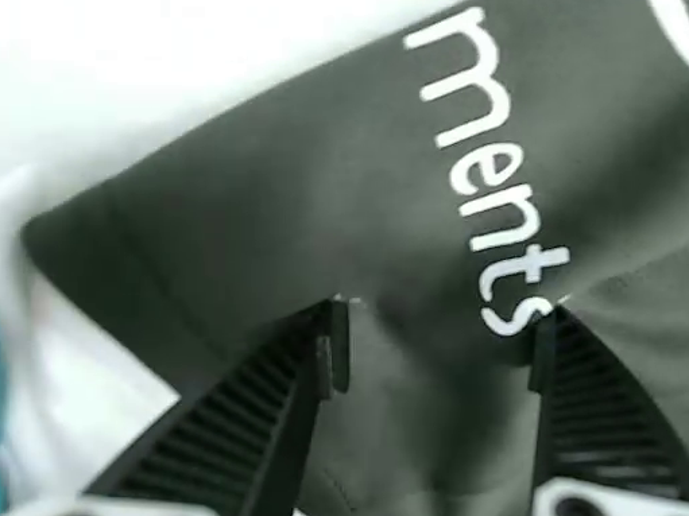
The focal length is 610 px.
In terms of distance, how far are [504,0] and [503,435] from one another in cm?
9.6

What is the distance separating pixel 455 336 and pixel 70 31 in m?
0.092

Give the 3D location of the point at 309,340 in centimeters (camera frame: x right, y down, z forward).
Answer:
(-0.7, 1.6, 11.7)

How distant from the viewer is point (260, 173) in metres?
0.112

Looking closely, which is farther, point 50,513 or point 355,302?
point 355,302

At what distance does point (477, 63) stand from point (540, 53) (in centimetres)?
1.0

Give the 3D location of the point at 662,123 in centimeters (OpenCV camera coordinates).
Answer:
(5.7, -2.4, 10.8)

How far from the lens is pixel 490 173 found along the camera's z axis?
4.45 inches

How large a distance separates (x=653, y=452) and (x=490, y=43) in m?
0.068

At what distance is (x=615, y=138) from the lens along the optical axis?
109 mm

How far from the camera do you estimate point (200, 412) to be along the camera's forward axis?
97 millimetres

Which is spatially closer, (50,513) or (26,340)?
(50,513)

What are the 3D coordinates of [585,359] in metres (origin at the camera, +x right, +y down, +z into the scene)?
(0.042, 0.018, 0.107)

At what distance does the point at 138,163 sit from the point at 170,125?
0.40 inches

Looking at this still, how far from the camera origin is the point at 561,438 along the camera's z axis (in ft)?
0.290

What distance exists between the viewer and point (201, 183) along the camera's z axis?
0.372ft

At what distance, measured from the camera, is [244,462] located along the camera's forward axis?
0.292ft

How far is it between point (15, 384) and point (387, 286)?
0.271 ft

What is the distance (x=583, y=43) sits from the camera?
102mm

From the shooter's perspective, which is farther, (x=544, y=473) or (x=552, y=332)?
(x=552, y=332)

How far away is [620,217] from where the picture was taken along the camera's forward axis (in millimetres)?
116
